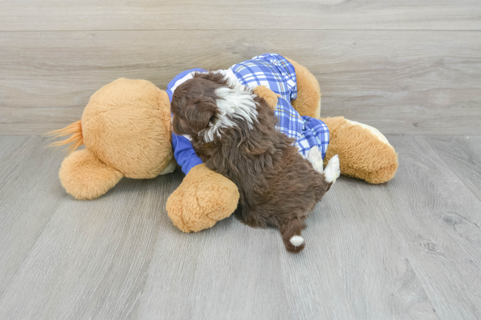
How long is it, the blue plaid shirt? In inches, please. 8.2 inches
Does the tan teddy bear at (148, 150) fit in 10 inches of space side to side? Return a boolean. true
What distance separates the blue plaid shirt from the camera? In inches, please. 22.7 inches
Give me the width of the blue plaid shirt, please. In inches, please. 5.7 inches
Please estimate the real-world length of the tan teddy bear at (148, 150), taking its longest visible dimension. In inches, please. 18.1 inches
